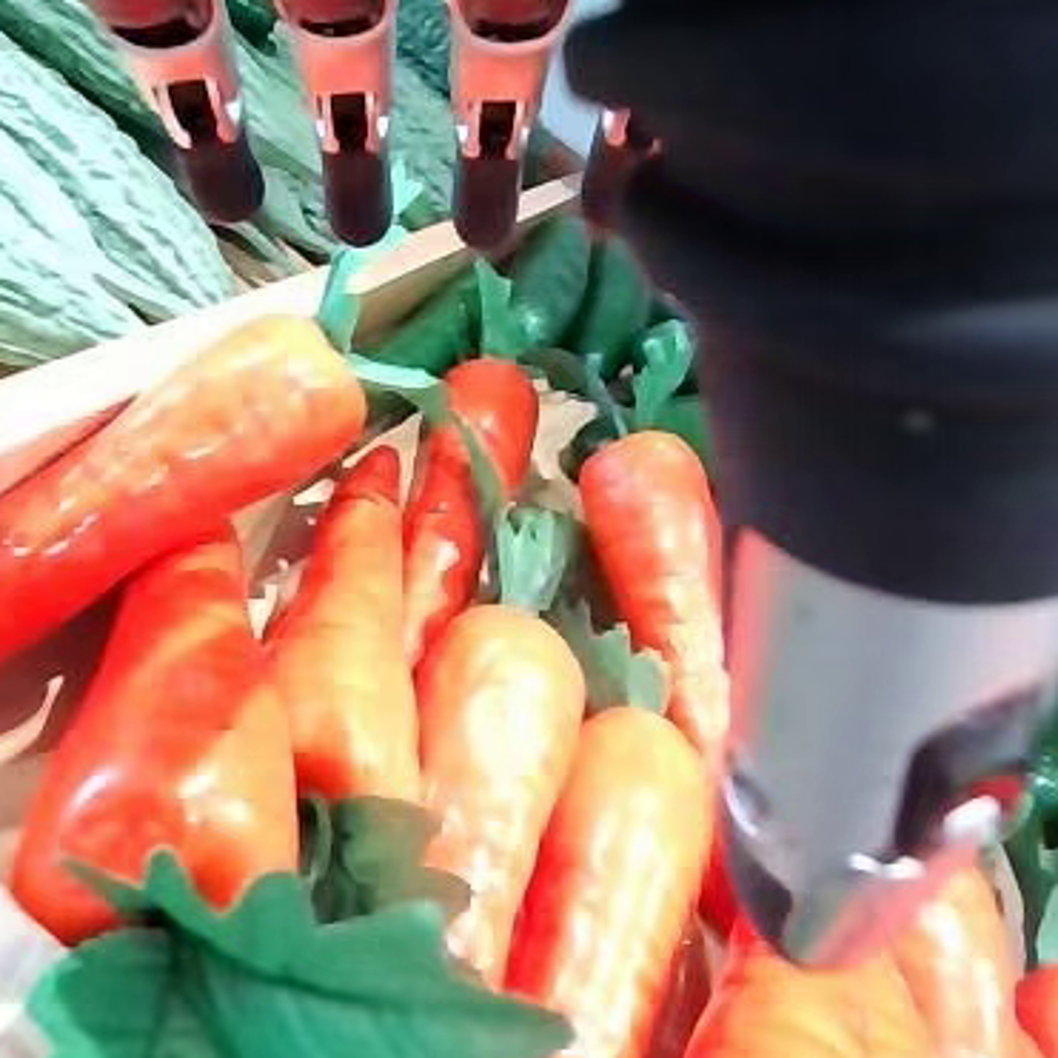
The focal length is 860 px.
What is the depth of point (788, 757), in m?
0.080
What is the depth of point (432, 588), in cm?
26.8
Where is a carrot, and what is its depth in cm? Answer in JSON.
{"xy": [263, 409], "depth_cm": 20.5}
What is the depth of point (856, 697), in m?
0.074
